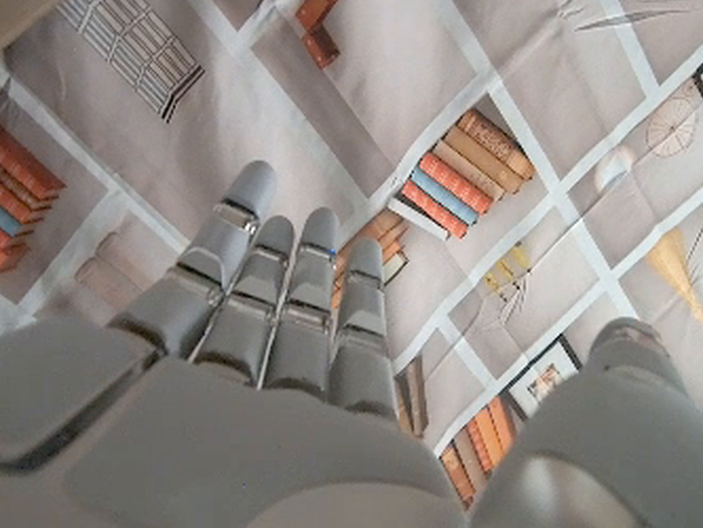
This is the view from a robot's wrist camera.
Is the spot at pixel (547, 138) more distant from the camera than 90cm?
No
Where along the depth axis is the spot at pixel (26, 271), counting from the camera? Use centimeters.
Approximately 48.9cm
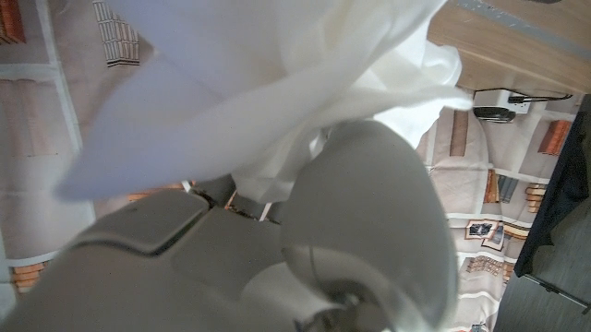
Is the spot at pixel (535, 272) more distant from the camera than 70cm?
Yes
Where along the depth axis is the spot at pixel (482, 315), counting from the camera? Use centimeters.
Approximately 80.8cm
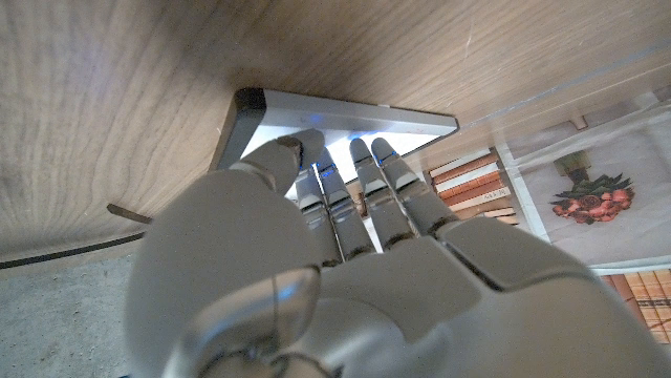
Is the whiteboard at (346, 124) more distant from the camera than 10cm?
Yes
Where along the depth axis is the spot at pixel (310, 39), counting from the camera? Use centimeters.
Approximately 9.5cm
